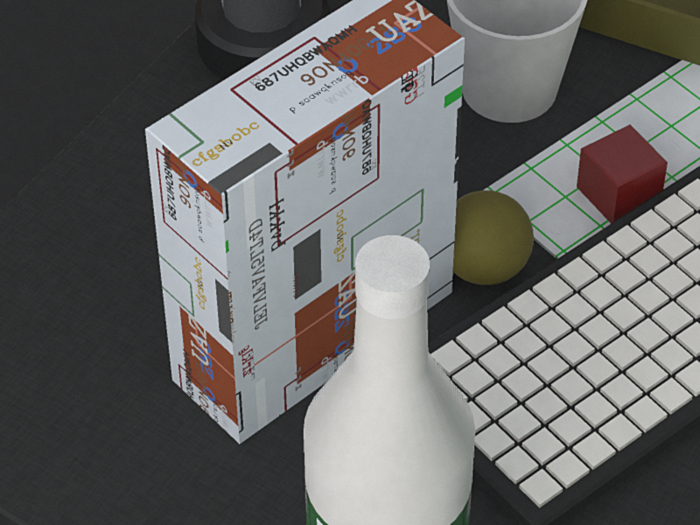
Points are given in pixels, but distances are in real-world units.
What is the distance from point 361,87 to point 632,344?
0.783ft

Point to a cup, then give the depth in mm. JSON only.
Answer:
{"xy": [514, 62], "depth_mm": 1299}

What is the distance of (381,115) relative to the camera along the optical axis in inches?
43.23

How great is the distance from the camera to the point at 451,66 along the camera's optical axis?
3.662 ft

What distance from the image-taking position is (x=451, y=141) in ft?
3.810

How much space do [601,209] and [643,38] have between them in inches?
5.66

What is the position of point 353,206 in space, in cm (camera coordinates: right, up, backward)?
(0.2, 2.9, -113.1)

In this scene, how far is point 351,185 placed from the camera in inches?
44.03

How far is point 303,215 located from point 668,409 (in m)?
0.237

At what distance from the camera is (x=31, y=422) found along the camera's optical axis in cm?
120.9

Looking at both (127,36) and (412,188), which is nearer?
(412,188)

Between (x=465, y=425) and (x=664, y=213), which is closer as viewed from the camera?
(x=465, y=425)

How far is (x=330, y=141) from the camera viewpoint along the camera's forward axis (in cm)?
107.9

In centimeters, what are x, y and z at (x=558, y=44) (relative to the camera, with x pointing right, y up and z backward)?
(12.2, 12.8, -129.6)

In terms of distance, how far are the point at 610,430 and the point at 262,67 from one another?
0.275 m

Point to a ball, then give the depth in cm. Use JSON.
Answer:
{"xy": [491, 237], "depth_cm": 123.0}

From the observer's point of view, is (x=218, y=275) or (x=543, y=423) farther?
(x=543, y=423)

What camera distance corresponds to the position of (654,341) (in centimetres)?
121.9

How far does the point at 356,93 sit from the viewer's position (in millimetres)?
1084
